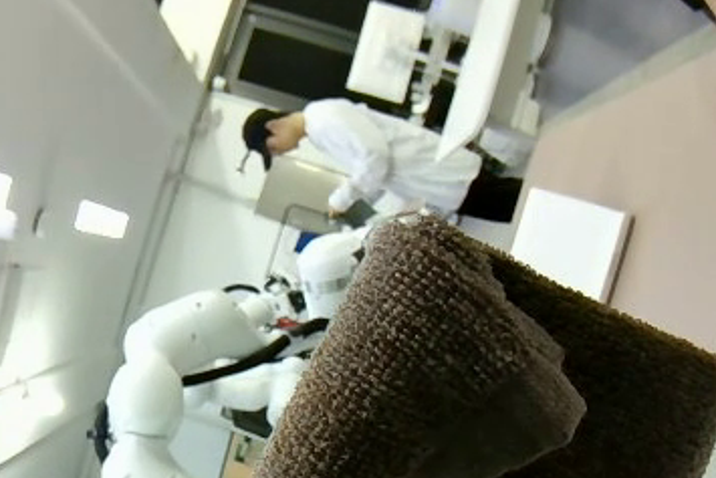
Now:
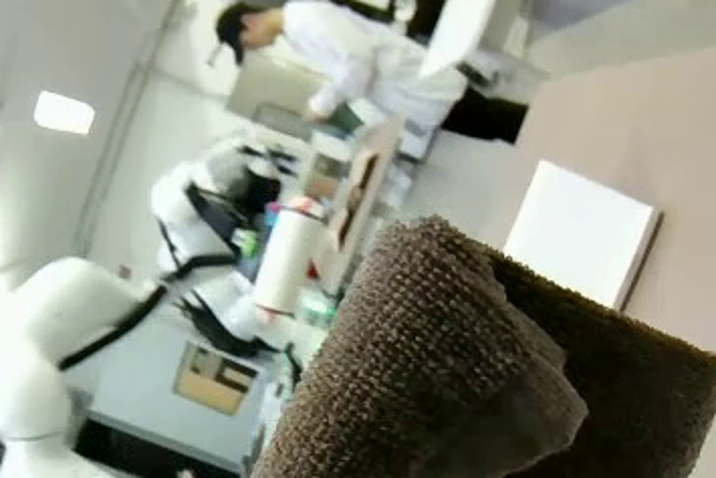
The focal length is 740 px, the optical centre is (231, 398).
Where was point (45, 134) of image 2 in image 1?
[85, 239]
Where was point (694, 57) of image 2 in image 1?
[651, 83]
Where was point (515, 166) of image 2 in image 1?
[521, 212]
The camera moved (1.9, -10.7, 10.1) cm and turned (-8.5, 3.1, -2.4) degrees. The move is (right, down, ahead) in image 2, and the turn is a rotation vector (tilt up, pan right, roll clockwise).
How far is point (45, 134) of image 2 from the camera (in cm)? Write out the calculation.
In image 1: (85, 239)
Lens distortion: too large to triangulate
Depth: about 407.9 cm
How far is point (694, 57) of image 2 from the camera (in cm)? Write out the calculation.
In image 1: (651, 83)
Lens distortion: too large to triangulate
Depth: about 50.2 cm
